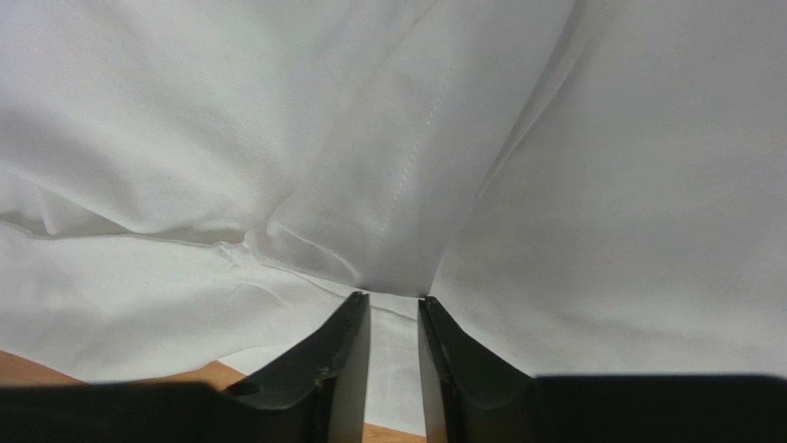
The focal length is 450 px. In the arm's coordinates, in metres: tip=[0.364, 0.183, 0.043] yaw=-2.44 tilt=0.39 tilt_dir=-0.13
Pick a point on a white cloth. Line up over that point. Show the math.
White cloth: at (233, 159)
Going straight down, the gripper lands at: (402, 278)
Offset right in the picture ≈ -0.067 m
Offset up in the picture ≈ 0.034 m
Picture right, in the arm's axes = (cos(yaw), sin(yaw)) = (cos(-2.44), sin(-2.44)) = (-0.764, -0.645)
Picture up, in the arm's axes = (-sin(yaw), cos(yaw)) = (0.645, -0.764)
Move = offset right * picture right + offset up * picture up = -0.067 * (-0.764, -0.645) + 0.034 * (0.645, -0.764) = (0.073, 0.017) m
New position = tip + move = (0.364, 0.183) + (0.073, 0.017) = (0.437, 0.200) m
Distance to move = sqrt(0.073^2 + 0.017^2) = 0.075 m
Lined up already (within 0.02 m)? 0.075 >= 0.02, so no
